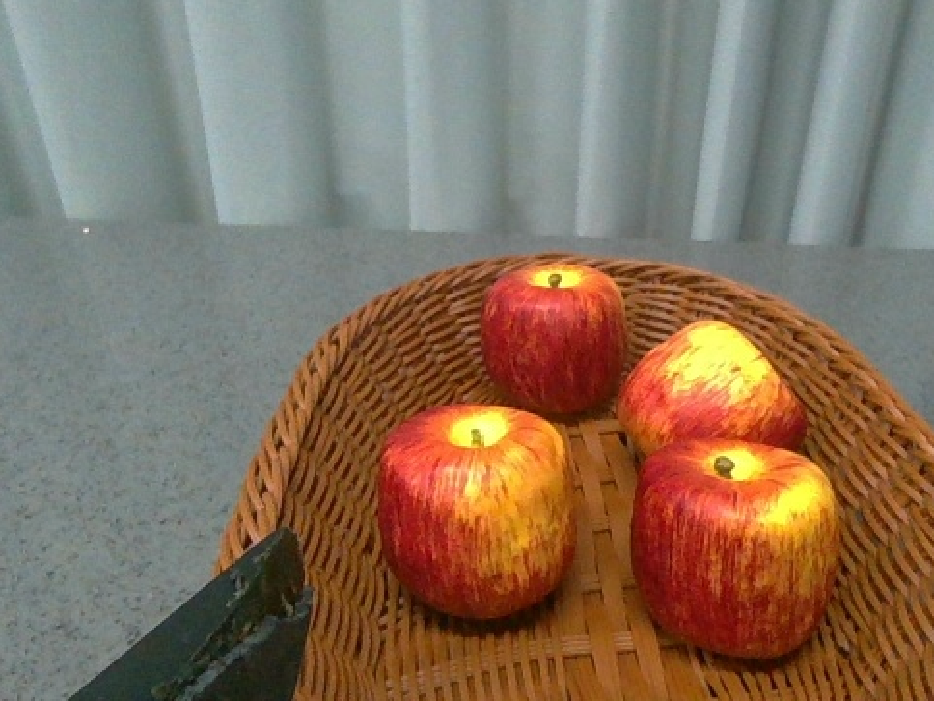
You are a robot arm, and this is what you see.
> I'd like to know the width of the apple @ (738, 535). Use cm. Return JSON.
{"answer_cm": 6.5}
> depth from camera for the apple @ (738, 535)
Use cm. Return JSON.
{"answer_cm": 22.7}
